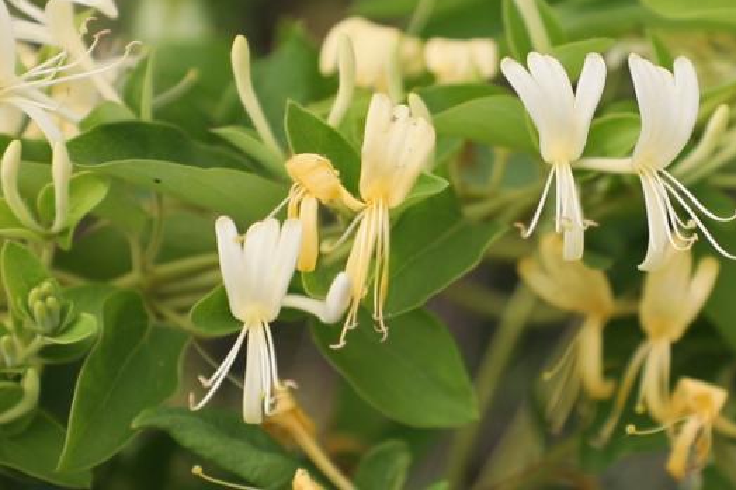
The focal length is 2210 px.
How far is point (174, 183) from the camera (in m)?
0.349
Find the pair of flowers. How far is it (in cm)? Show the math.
Pixel: (301, 246)
Edges: (194, 409), (419, 100)
Span in pixels = sqrt((419 - 194)^2 + (409 - 100)^2) = 382 px
True span ≈ 5.8 cm
Distance from the camera = focal length * true span / span in pixels = 2210 * 5.8 / 382 = 33.6 cm
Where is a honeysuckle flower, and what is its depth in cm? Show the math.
Pixel: (382, 193)
Edges: (343, 344), (410, 94)
Span in pixels = sqrt((410 - 343)^2 + (344 - 94)^2) = 259 px
True span ≈ 3.9 cm
Distance from the camera = focal length * true span / span in pixels = 2210 * 3.9 / 259 = 33.3 cm
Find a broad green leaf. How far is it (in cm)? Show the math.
Pixel: (177, 167)
Edges: (73, 139), (278, 201)
Span in pixels = sqrt((278 - 73)^2 + (201 - 139)^2) = 214 px
True span ≈ 3.4 cm
Distance from the camera = focal length * true span / span in pixels = 2210 * 3.4 / 214 = 35.1 cm
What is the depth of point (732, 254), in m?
0.399
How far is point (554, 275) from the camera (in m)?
0.392
